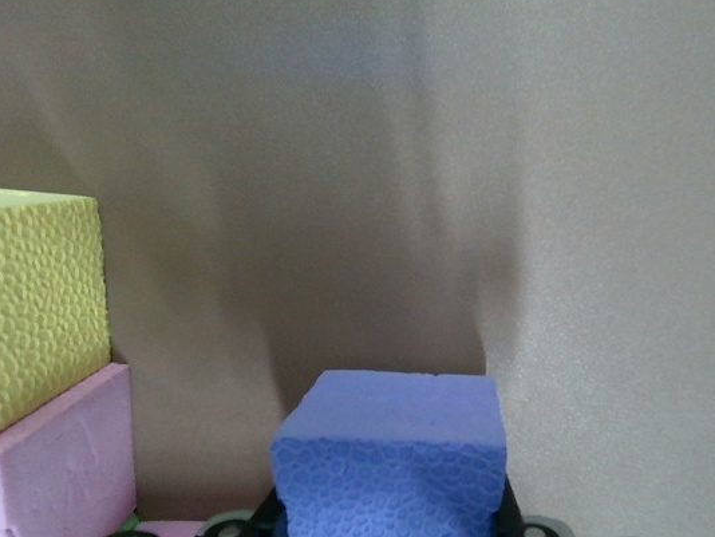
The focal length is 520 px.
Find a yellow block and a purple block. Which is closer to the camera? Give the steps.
Yellow block: at (44, 303), depth ≈ 15.0 cm
Purple block: at (392, 497), depth ≈ 12.9 cm
Compare the depths: 12.9 < 15.0
Answer: purple block
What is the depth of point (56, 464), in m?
0.154
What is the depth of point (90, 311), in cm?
17.1
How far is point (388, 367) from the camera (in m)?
0.186
